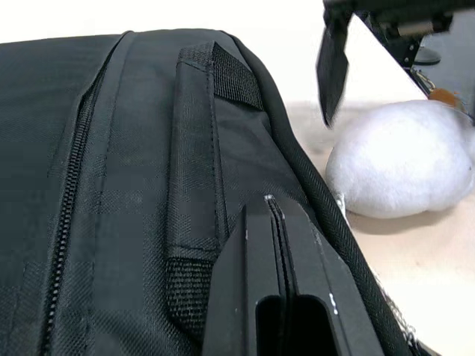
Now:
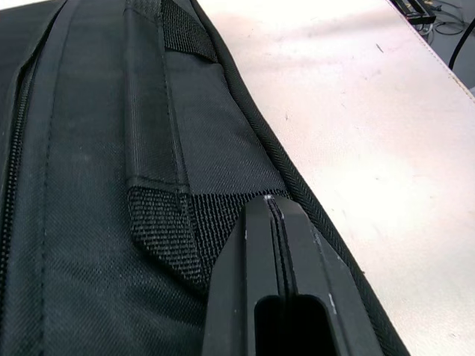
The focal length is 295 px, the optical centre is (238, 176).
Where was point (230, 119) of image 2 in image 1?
[282, 175]
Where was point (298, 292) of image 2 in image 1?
on the gripper
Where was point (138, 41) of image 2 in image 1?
[200, 88]
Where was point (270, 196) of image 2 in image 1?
on the gripper
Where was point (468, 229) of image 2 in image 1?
out of view
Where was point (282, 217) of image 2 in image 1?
on the gripper
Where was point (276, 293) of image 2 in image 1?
on the gripper
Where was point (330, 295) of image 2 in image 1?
on the gripper
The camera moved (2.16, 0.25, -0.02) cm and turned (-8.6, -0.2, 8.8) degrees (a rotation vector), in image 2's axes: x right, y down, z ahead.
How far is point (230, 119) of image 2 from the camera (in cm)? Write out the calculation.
In image 1: (282, 175)
Lens distortion: small
With the camera's turn undone = (282, 175) rotated by (8.6, 0.2, -8.8) degrees = (280, 124)
Shift in x = 280 - 230 = 50 px
Pixels from centre = 280 - 238 = 42 px
Depth = (focal length * move right - pixels from centre * move ahead) / shift = (295 * 2.16 - 42 * (-0.02)) / 50 = (637.2 - (-0.84)) / 50 = 638.04 / 50 = 12.8 cm
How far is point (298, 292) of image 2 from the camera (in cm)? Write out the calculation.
In image 1: it moves with the camera, so can't triangulate
Depth by eye: about 5.8 cm
